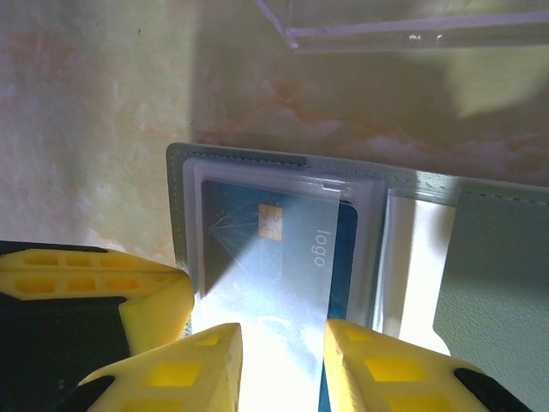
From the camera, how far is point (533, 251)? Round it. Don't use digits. seven centimetres
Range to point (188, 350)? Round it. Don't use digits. seven centimetres
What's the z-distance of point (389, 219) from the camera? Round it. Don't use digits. nine centimetres
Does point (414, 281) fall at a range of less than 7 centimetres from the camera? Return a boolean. false
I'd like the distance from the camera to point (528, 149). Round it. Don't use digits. eight centimetres
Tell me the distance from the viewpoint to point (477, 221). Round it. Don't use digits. eight centimetres
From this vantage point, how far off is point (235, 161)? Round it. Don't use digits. eleven centimetres
